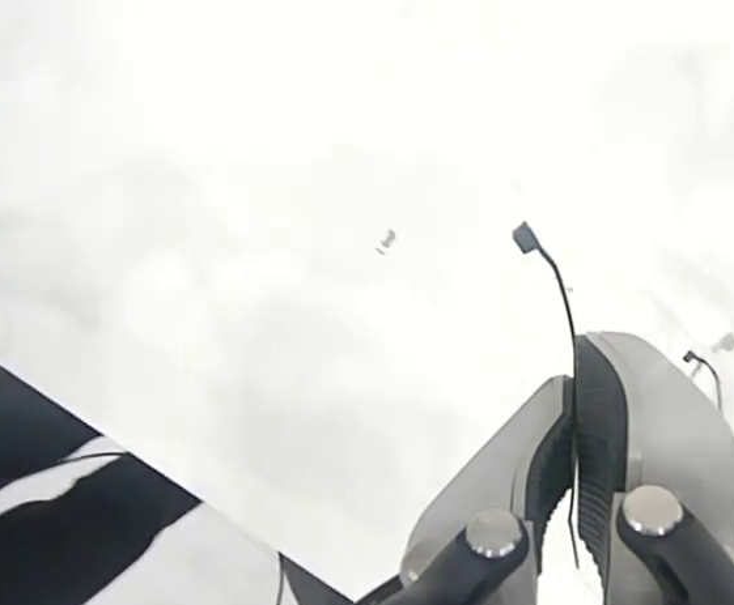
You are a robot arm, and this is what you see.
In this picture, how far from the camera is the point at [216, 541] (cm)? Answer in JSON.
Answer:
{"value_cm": 172.5}
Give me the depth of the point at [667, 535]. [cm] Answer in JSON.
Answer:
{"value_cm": 6.4}
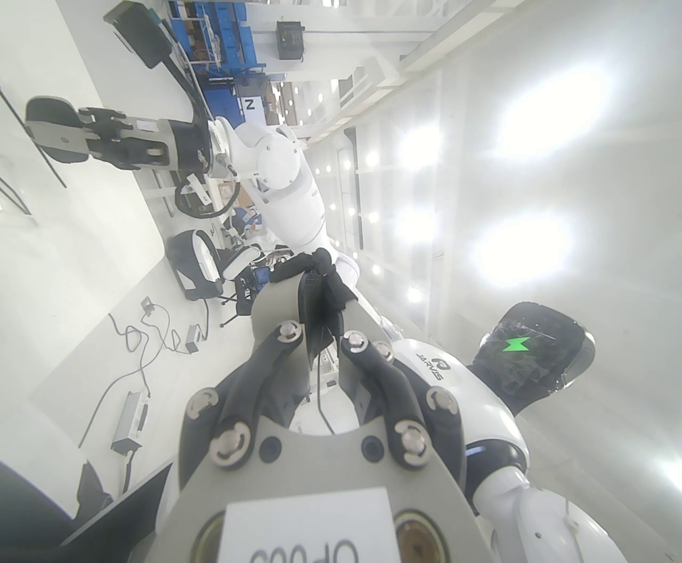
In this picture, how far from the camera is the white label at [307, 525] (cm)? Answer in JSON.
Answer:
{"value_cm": 4.7}
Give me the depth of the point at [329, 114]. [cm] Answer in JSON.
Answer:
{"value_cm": 653.0}
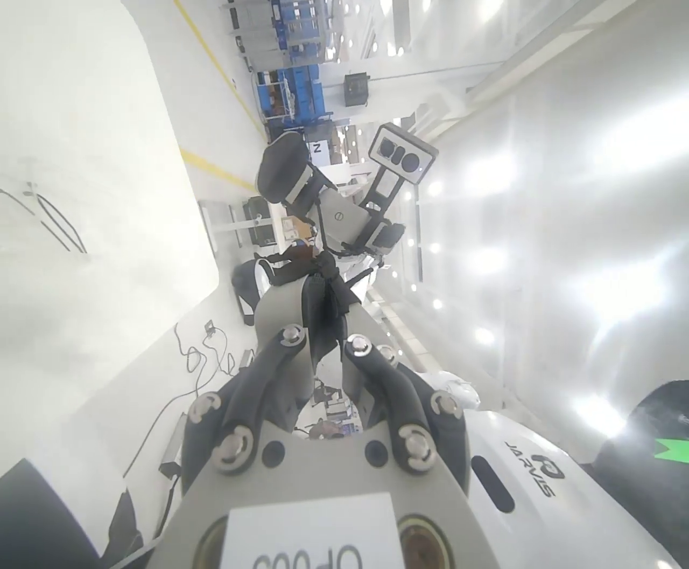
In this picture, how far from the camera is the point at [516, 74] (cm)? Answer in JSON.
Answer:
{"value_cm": 399.2}
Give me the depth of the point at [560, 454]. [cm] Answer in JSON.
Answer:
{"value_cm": 35.5}
